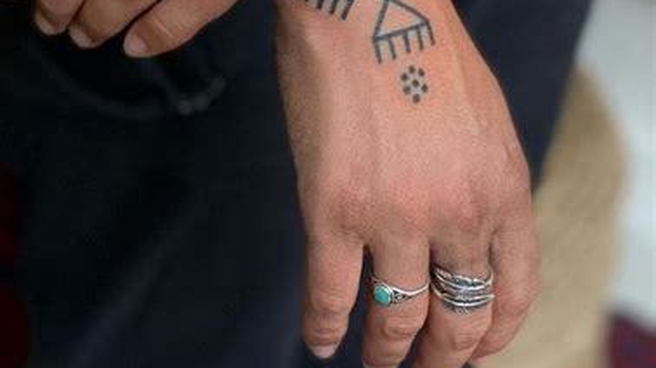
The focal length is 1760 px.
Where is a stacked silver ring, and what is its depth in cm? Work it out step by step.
Position in the image: (460, 290)
Opposite edges: (431, 280), (492, 299)
Apparent size = sqrt((492 - 431)^2 + (299 - 280)^2) = 64 px
Physical size ≈ 2.1 cm
Depth = focal length * physical size / apparent size = 1760 * 2.1 / 64 = 57.8 cm
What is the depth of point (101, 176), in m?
0.717
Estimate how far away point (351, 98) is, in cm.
56.2
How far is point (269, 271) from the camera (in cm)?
71.8
